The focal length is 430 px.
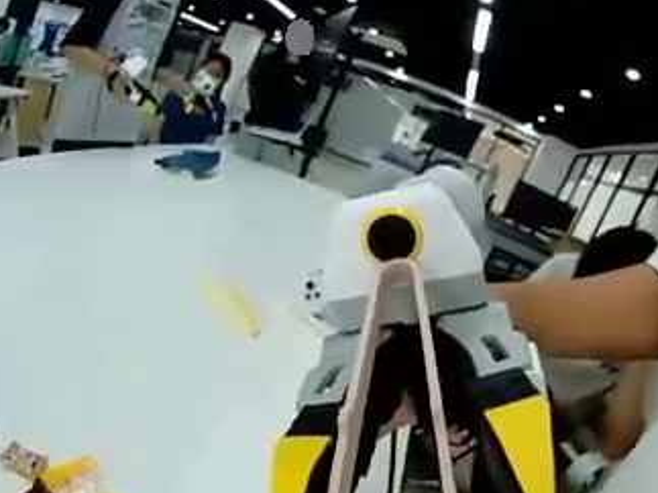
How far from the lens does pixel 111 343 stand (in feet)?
1.464

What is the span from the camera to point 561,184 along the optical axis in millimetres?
5288

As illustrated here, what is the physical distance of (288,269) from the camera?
2.668 feet

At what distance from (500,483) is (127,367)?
424 millimetres

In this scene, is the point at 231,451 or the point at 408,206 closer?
the point at 408,206

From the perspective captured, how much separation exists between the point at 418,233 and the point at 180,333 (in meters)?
0.407

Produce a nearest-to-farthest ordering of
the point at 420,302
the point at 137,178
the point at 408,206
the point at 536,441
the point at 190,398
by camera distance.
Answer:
the point at 536,441
the point at 420,302
the point at 408,206
the point at 190,398
the point at 137,178

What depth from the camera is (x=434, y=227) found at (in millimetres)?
196

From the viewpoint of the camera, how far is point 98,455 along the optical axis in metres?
0.300

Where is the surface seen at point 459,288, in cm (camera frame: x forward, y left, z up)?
(19.6, -6.1, -1.9)

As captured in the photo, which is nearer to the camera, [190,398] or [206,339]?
[190,398]

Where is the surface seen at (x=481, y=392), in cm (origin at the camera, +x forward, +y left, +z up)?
(12.8, -4.9, -4.7)

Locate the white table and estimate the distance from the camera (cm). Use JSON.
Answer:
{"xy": [94, 278], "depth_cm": 56.2}

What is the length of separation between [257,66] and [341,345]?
2.665m

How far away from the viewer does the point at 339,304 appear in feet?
0.685

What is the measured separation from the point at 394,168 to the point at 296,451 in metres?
5.148

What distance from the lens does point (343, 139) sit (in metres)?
5.762

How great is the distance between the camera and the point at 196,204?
1.016 meters
